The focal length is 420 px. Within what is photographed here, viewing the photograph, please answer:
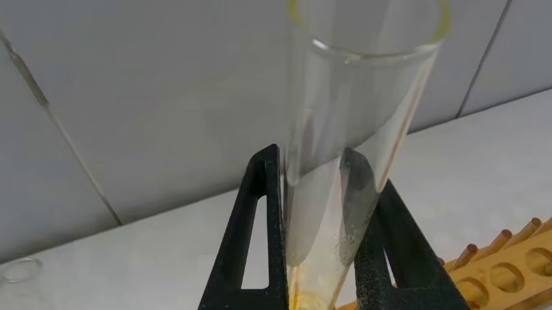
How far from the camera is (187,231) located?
0.408 metres

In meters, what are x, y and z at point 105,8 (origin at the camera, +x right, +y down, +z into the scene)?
(-0.107, -0.092, 0.267)

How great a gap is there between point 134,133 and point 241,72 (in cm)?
10.2

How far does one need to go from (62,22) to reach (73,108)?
6.8 cm

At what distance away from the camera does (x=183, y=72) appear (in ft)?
1.056

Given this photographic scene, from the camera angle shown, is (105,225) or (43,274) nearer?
(43,274)

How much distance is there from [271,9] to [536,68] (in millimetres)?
348

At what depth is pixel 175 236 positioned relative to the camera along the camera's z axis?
1.324 ft

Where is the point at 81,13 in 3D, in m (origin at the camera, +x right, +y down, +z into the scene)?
(-0.121, -0.088, 0.265)

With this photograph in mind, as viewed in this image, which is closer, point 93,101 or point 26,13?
point 26,13

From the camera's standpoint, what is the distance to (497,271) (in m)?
0.287

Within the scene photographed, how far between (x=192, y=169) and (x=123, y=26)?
160 mm

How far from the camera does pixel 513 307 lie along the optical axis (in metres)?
0.336

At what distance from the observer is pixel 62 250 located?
1.302 feet

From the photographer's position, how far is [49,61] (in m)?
0.279

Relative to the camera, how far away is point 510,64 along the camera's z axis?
0.459 metres

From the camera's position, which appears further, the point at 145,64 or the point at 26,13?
the point at 145,64

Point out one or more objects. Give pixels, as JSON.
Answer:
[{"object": "tube", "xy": [350, 106]}]
